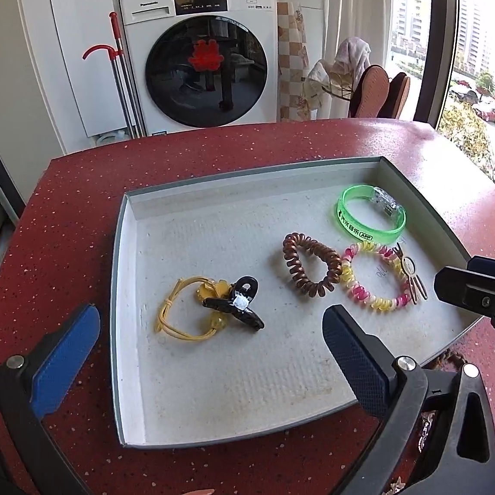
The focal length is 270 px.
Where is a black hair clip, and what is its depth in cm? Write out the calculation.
Location: (244, 291)
Opposite edges: (233, 315), (251, 276)
Size in pixels = √((251 − 233)² + (315 − 276)²) = 43 px
Real size ≈ 2.9 cm
Distance = focal length × real size / size in pixels = 270 × 2.9 / 43 = 18.2 cm
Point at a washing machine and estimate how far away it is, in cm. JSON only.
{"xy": [200, 45], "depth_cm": 84.6}
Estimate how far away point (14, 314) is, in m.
0.199
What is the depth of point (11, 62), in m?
0.509
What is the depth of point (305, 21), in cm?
90.3
